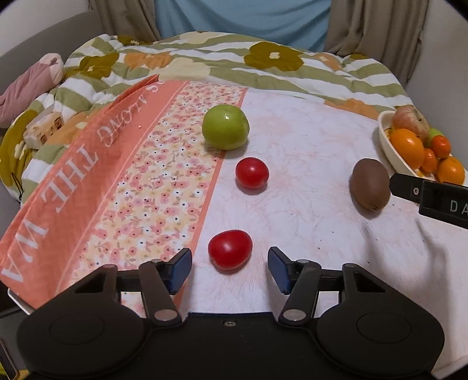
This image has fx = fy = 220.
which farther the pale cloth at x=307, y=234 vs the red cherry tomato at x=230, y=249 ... the pale cloth
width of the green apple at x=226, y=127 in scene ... 53 mm
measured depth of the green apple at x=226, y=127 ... 220 mm
